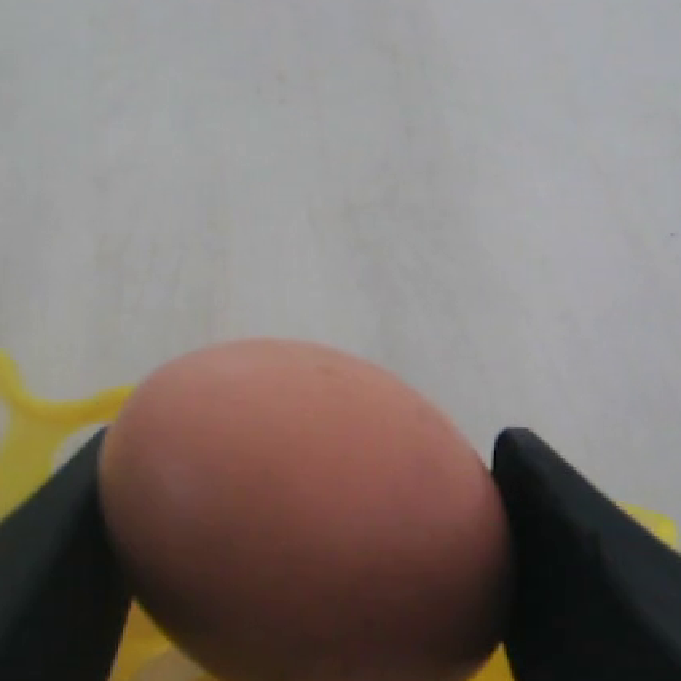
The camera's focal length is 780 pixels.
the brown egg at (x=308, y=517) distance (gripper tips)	0.03 meters
